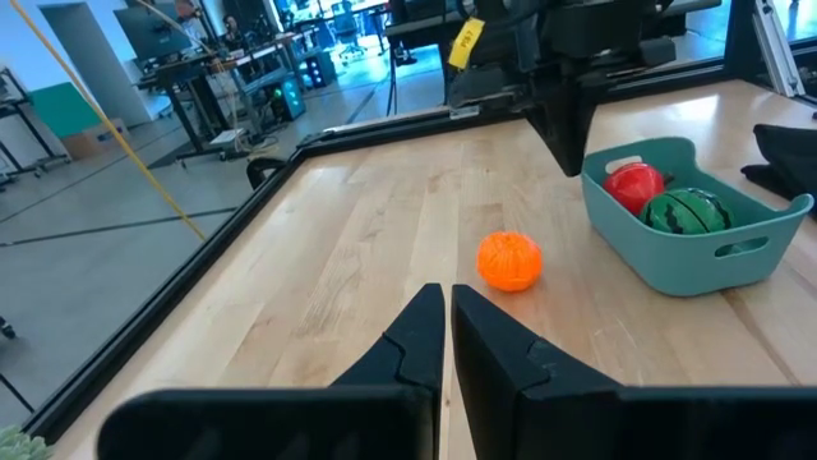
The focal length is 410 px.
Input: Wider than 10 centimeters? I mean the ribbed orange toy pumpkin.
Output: no
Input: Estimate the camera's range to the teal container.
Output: About 26.4 centimeters.
